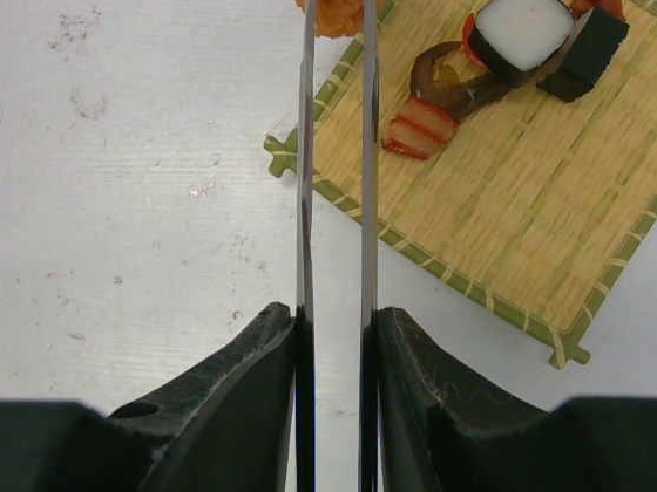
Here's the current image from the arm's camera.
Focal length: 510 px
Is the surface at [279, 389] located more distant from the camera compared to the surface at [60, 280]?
nope
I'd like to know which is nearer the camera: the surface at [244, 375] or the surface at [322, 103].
surface at [244, 375]
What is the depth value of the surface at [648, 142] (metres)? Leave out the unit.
0.301
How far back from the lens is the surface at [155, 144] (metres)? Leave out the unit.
0.322
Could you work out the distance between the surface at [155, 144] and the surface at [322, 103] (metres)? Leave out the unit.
0.108
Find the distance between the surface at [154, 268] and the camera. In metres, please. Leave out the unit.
0.324
